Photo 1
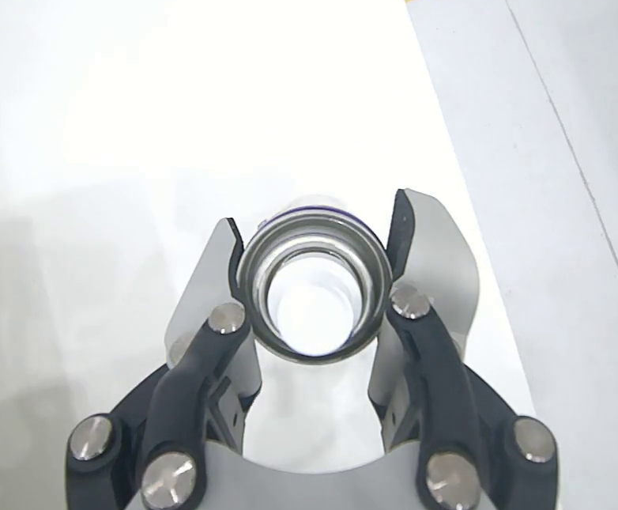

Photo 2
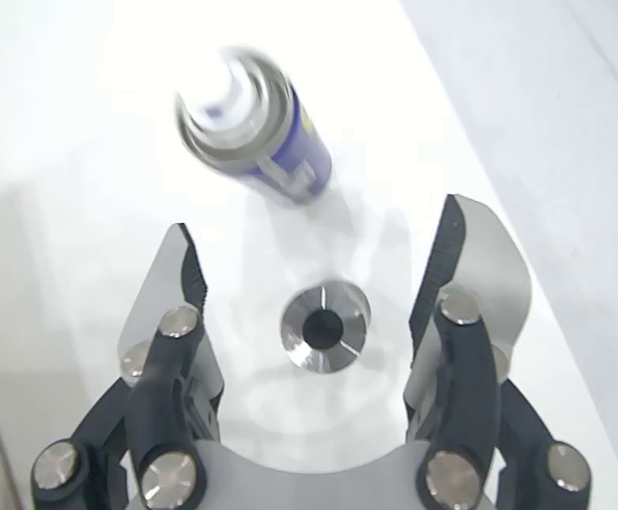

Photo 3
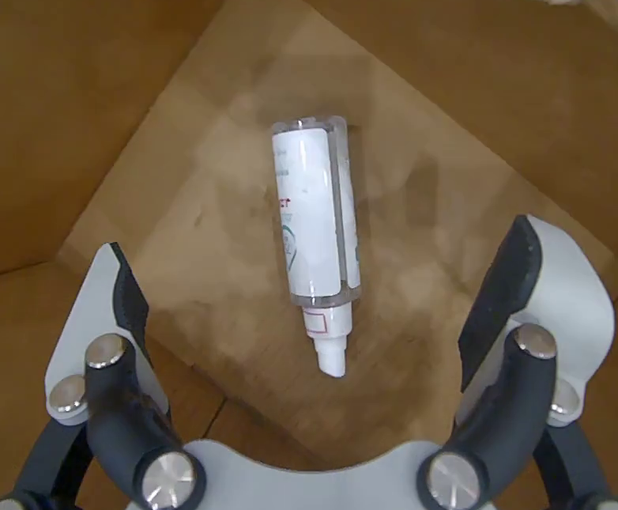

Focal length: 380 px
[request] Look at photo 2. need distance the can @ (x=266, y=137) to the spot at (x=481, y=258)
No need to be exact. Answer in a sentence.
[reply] Going straight from the can @ (x=266, y=137) to the spot at (x=481, y=258) covers 8 centimeters.
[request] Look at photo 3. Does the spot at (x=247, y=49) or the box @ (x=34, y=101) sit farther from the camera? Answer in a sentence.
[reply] Out of the spot at (x=247, y=49) and the box @ (x=34, y=101), the one further from the camera is the spot at (x=247, y=49).
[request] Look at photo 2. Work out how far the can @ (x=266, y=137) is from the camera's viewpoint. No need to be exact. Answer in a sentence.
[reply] The can @ (x=266, y=137) has a depth from the camera of 13 centimeters.
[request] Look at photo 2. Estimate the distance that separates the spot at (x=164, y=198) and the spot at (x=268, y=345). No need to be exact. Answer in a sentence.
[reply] distance from the spot at (x=164, y=198) to the spot at (x=268, y=345) is roughly 11 centimeters
